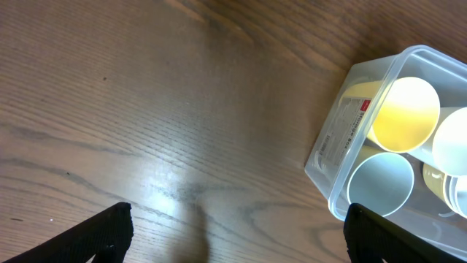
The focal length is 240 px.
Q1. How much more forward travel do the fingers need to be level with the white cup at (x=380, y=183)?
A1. It's 15.5 cm.

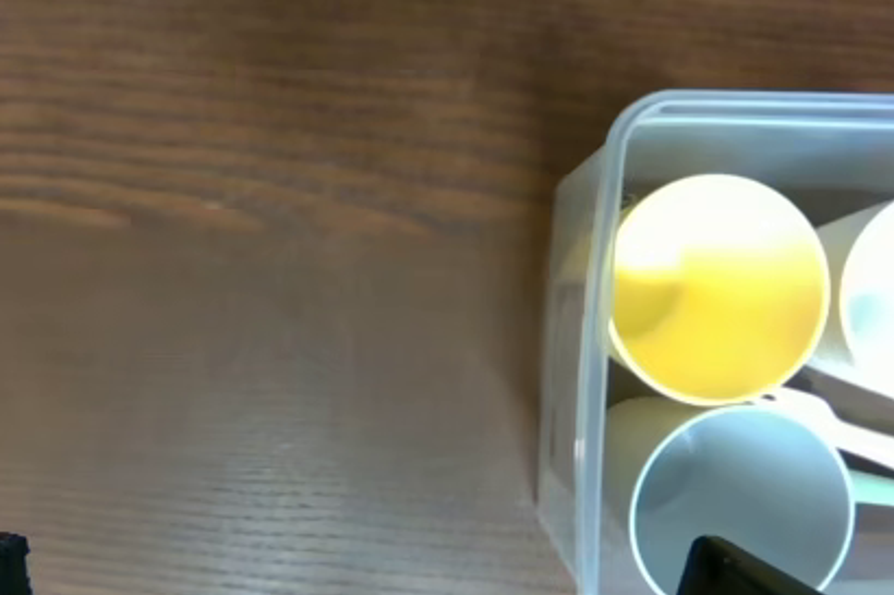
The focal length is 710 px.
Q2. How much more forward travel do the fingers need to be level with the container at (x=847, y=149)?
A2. It's 17.8 cm.

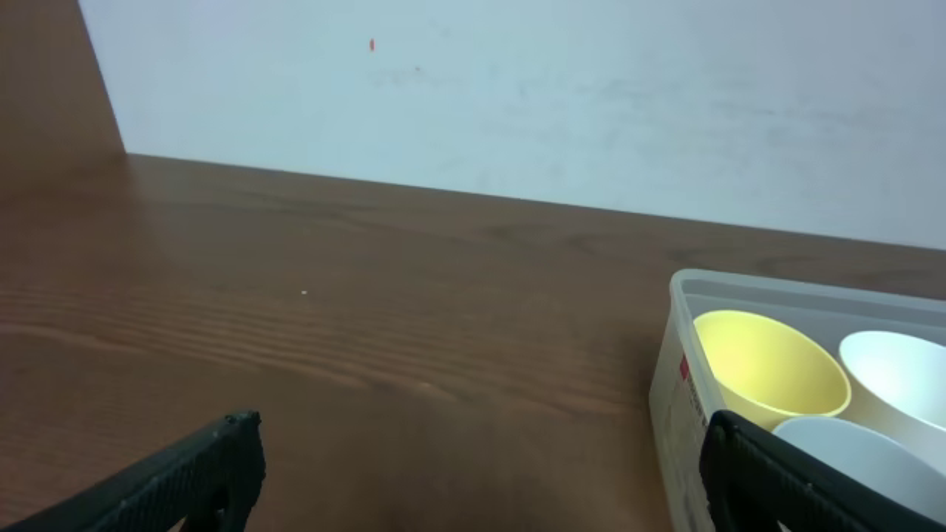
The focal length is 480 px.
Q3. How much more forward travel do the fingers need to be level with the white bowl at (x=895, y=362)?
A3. It's 14.3 cm.

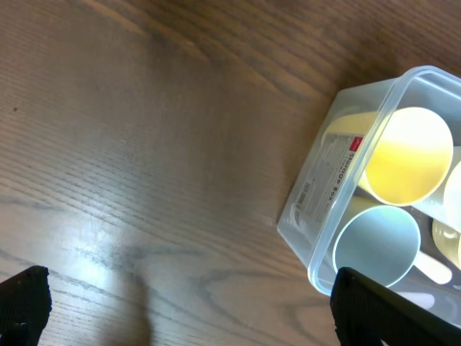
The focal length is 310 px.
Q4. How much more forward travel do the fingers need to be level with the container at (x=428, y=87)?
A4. It's 16.7 cm.

